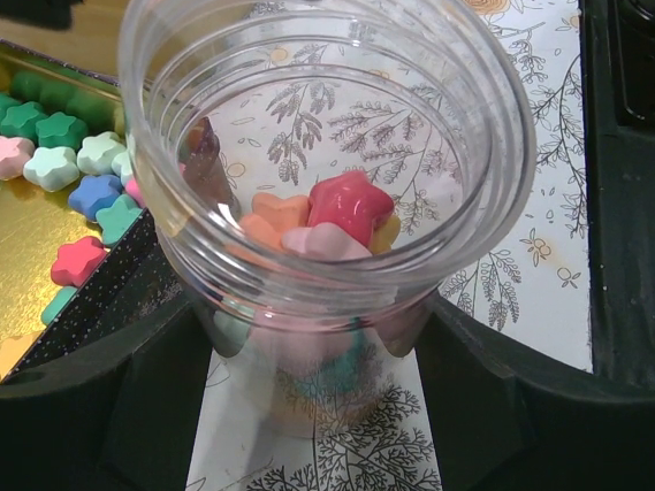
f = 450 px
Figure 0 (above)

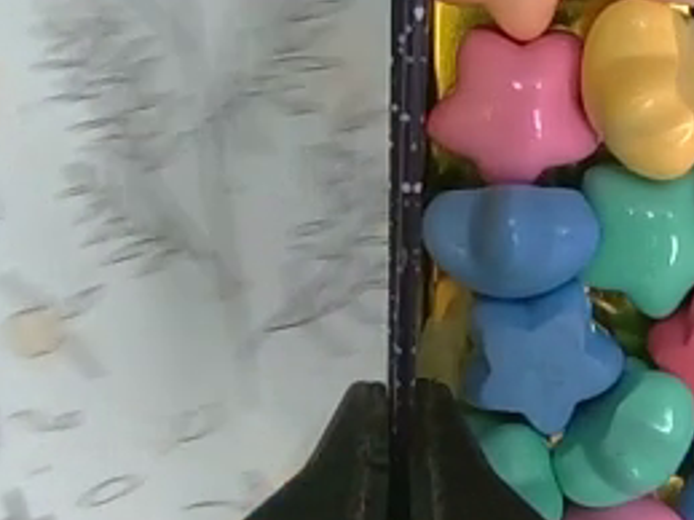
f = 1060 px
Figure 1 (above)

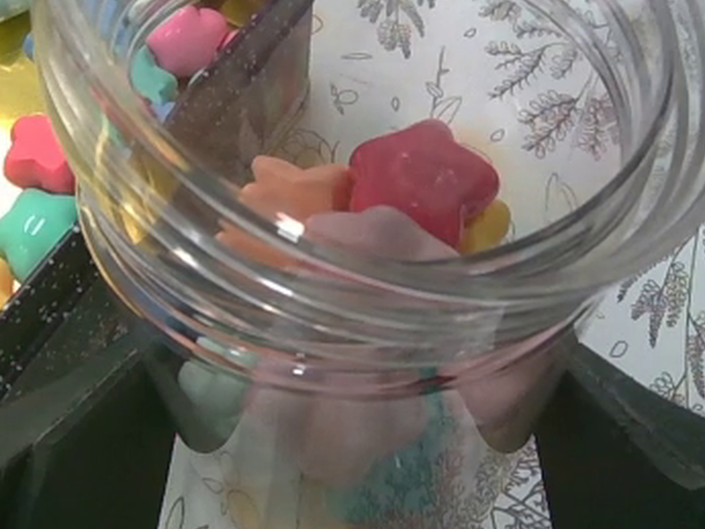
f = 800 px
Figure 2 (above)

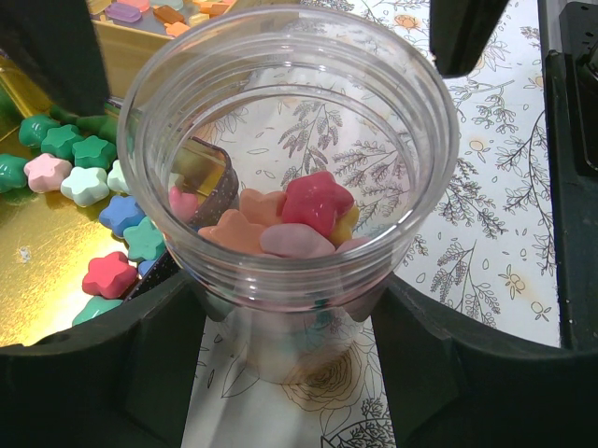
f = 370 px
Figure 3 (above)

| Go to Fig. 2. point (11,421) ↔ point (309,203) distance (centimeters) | 4 |
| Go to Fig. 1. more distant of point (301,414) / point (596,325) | point (301,414) |
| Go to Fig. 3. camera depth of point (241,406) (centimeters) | 15 |
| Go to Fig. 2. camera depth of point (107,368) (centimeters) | 12 |
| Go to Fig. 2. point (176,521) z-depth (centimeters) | 17 |
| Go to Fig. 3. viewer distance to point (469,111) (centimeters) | 25 |
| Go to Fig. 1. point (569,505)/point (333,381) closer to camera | point (569,505) |
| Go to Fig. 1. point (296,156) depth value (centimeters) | 17 |
